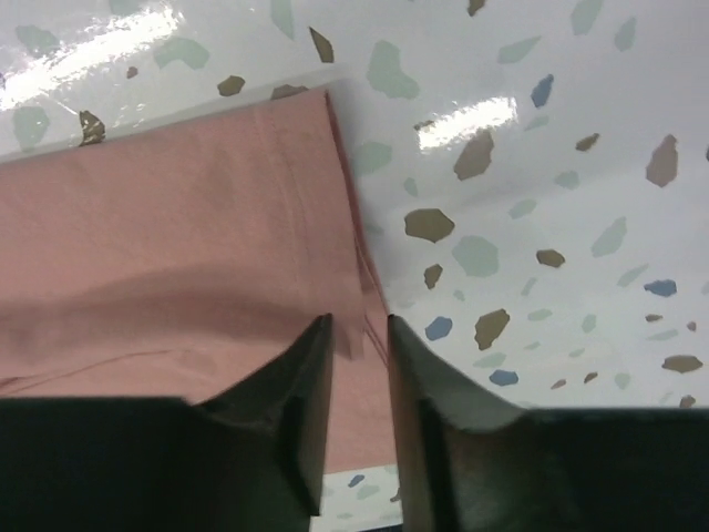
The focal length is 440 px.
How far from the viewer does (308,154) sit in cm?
16.4

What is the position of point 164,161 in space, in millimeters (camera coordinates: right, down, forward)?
(-77, -43, 167)

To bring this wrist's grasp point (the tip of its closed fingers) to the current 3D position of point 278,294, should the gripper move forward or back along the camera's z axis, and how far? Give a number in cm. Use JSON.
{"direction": "forward", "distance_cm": 4.6}

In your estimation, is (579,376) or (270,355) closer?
(270,355)

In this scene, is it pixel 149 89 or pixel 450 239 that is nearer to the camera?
pixel 149 89

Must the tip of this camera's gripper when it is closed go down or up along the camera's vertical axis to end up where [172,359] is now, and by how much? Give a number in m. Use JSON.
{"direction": "down", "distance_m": 0.025}

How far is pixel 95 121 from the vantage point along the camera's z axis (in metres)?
0.165

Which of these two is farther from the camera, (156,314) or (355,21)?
(156,314)

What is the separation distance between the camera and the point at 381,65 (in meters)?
0.153

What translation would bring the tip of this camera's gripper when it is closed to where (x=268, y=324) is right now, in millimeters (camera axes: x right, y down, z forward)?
(-42, 6, 50)

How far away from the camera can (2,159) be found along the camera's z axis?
0.569ft

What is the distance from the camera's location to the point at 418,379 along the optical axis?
0.293 feet

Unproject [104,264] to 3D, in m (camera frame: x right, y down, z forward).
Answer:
(-0.113, -0.004, 0.190)

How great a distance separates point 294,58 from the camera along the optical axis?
15.2 centimetres

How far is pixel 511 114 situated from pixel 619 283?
9.9cm

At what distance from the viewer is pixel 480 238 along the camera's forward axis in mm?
190

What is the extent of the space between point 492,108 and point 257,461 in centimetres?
15.0

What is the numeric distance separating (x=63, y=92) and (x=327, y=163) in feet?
0.330

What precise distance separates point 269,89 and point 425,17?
6.0 cm

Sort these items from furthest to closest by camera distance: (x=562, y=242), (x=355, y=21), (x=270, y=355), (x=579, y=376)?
1. (x=579, y=376)
2. (x=270, y=355)
3. (x=562, y=242)
4. (x=355, y=21)

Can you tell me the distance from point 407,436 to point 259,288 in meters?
0.120

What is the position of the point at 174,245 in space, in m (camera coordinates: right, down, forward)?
(-0.080, -0.012, 0.185)

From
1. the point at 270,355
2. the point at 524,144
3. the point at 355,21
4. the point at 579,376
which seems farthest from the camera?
the point at 579,376

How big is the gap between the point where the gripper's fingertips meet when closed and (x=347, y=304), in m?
0.047

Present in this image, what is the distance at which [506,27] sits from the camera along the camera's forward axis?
14.6cm

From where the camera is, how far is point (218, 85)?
15.7cm

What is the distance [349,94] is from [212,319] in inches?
4.48
